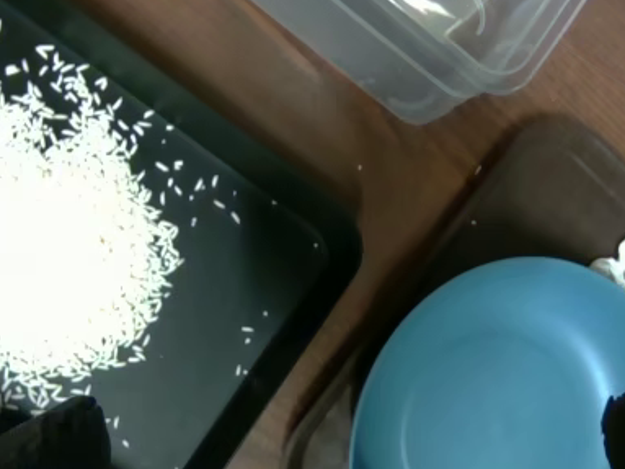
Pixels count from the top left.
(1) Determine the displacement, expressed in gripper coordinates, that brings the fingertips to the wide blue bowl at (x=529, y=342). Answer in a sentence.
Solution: It's 108 mm right, 129 mm down and 191 mm forward.
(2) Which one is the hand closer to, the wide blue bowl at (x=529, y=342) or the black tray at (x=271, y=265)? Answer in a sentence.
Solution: The black tray, it's closer.
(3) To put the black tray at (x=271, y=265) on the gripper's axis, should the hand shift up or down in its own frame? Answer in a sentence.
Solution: For pointing at the black tray at (x=271, y=265), the required vertical shift in the gripper's frame is down.
